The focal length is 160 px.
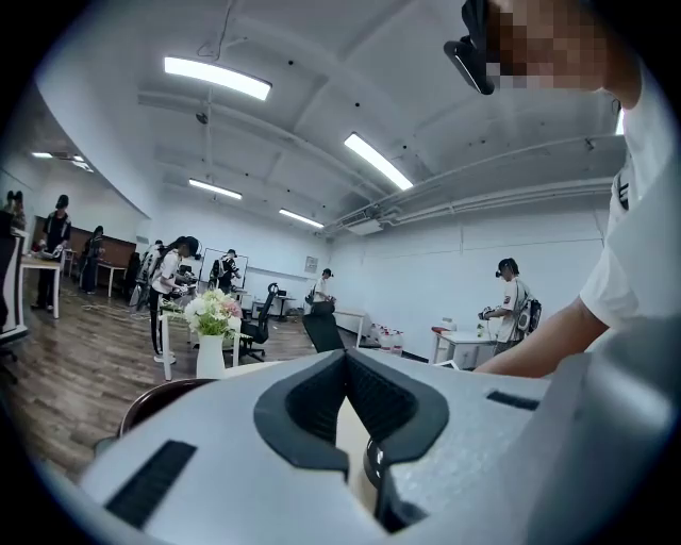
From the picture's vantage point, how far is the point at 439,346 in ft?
6.506

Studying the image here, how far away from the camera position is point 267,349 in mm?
2510

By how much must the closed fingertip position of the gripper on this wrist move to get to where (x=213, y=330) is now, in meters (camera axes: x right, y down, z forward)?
(-0.352, 0.106, 0.237)

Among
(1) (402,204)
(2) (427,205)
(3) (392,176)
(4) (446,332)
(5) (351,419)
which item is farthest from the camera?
(1) (402,204)

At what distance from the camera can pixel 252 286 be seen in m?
4.495

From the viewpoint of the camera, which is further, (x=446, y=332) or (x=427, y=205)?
(x=427, y=205)

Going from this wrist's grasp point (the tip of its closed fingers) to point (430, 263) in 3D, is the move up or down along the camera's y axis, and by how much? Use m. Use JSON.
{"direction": "up", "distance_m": 0.208}

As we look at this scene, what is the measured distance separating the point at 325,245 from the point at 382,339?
4.144 metres

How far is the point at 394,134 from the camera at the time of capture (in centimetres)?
212.9

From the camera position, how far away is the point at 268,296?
212.9cm

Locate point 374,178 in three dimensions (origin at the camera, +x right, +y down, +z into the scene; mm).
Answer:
(696, -2025, 3193)

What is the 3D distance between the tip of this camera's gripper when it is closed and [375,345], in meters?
1.773

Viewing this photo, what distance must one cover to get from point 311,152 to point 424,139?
201.9 centimetres

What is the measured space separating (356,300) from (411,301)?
5.516 ft

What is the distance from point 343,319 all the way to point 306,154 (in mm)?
4388

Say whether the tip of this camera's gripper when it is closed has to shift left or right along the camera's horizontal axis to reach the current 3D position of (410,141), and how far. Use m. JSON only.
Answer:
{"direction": "right", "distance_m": 1.143}

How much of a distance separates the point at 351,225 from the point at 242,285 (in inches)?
141.88

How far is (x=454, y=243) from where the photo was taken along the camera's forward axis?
2762 millimetres

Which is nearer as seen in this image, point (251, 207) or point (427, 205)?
point (427, 205)

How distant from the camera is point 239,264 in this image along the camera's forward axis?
423.1cm

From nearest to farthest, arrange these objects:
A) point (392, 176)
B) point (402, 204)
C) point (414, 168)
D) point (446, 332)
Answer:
point (446, 332) → point (392, 176) → point (414, 168) → point (402, 204)

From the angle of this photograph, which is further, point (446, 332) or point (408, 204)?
point (408, 204)

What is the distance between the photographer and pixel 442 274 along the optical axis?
2.861m

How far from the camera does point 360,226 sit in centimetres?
419.4

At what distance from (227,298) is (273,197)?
4.521m

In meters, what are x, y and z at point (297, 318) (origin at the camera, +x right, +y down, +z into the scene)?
(-1.467, 1.577, 5.049)

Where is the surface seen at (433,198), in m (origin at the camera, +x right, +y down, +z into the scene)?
(1.999, -1.585, 3.067)
